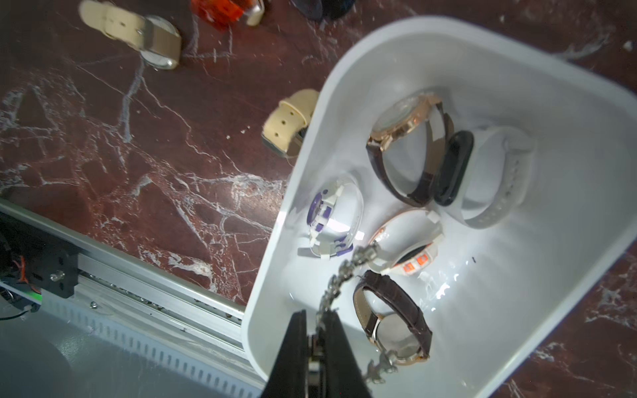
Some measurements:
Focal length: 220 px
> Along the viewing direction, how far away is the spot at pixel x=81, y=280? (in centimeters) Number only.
27.8
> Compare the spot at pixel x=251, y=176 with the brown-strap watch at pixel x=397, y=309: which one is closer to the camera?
brown-strap watch at pixel x=397, y=309
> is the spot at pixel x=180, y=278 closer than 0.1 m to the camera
no
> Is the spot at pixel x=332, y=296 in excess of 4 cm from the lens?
yes
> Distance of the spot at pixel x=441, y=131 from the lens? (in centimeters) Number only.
15.0
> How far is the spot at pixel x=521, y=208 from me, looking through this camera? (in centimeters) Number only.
16.1
